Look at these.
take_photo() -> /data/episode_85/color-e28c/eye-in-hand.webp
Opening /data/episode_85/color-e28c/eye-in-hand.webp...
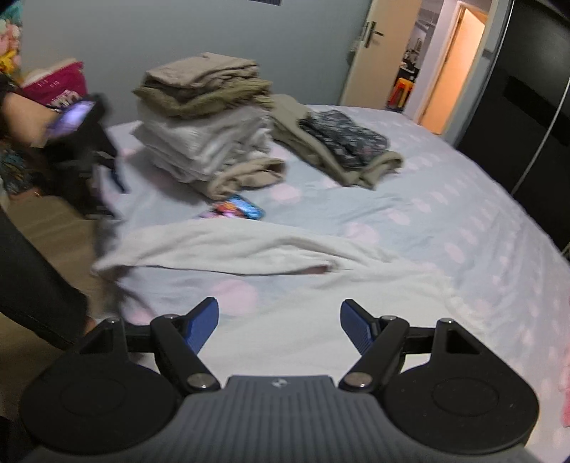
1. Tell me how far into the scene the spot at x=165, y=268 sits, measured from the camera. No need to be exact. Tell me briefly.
39 cm from the camera.
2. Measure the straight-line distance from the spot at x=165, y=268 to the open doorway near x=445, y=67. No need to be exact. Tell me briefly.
Best guess: 405 cm.
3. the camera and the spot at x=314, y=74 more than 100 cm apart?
yes
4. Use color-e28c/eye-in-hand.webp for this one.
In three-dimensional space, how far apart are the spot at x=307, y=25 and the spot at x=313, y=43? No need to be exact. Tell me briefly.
I get 17 cm.
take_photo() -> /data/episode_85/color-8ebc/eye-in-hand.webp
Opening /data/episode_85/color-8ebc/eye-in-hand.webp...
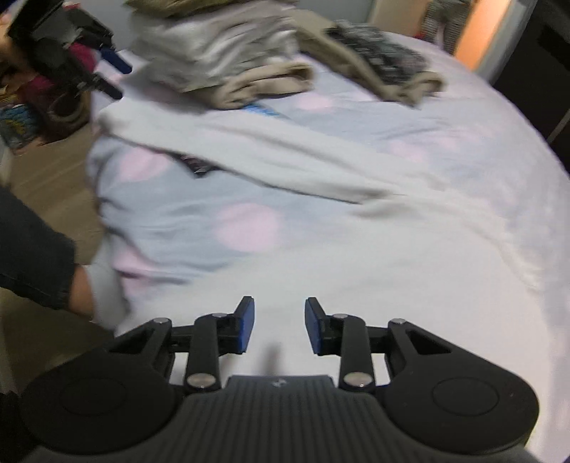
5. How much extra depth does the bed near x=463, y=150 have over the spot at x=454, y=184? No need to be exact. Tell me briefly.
It's 8 cm deeper.
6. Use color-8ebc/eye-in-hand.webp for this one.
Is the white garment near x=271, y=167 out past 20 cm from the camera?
yes
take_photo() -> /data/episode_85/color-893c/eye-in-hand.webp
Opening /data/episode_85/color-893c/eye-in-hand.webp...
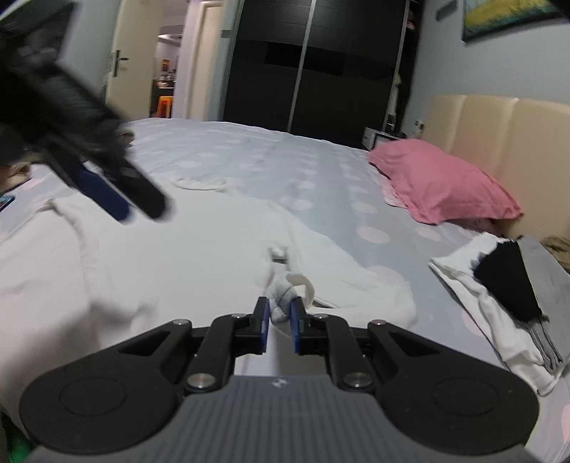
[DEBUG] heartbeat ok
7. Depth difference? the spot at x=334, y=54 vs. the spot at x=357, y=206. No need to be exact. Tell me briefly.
The spot at x=334, y=54 is 143 cm farther back.
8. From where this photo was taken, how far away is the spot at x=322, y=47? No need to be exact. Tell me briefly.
Depth: 207 cm.
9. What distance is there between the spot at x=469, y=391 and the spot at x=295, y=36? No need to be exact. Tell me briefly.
About 282 cm, straight-line.
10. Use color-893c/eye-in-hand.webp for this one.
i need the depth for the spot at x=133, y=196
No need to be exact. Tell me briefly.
Approximately 12 cm.
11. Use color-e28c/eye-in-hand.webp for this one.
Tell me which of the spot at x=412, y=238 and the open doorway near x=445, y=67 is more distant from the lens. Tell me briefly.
Looks like the open doorway near x=445, y=67.
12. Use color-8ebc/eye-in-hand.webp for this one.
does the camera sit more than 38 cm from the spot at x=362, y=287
no
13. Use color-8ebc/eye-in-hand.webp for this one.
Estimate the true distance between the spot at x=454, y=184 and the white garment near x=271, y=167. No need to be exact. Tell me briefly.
Roughly 30 cm in a straight line.
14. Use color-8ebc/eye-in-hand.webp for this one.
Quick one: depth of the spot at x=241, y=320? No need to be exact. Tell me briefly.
The camera is 10 cm from the spot at x=241, y=320.
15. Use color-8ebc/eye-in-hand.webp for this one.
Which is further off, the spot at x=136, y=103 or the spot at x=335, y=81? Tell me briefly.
The spot at x=335, y=81 is farther.
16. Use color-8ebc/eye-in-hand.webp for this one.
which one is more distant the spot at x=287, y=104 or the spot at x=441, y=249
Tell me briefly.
The spot at x=287, y=104 is further away.
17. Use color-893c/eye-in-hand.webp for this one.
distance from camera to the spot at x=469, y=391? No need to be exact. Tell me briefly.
It's roughly 4 cm from the lens.
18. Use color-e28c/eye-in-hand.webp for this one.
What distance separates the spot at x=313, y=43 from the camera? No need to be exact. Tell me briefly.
It's about 167 cm away.
